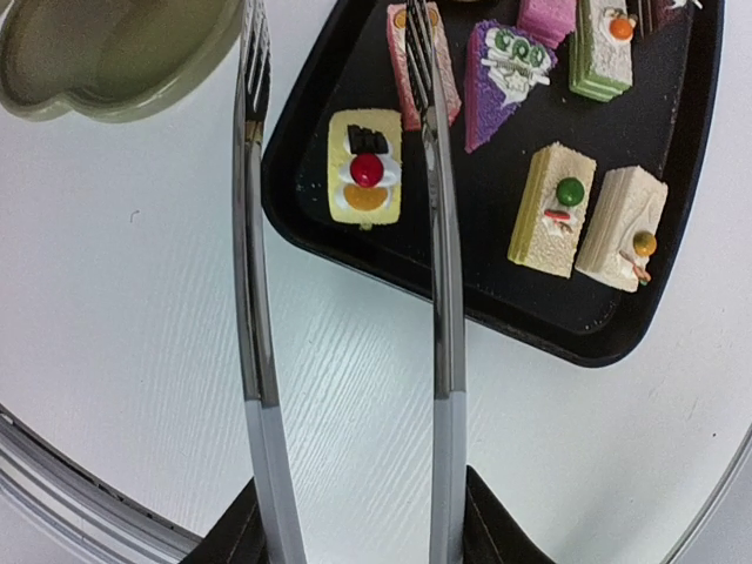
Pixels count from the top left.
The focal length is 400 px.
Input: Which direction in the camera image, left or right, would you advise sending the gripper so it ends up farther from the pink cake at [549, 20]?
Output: left
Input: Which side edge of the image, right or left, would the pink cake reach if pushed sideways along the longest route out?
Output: left
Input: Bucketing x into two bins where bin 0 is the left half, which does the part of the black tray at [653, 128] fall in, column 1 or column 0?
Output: column 1
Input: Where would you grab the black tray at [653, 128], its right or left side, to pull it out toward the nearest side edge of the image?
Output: right
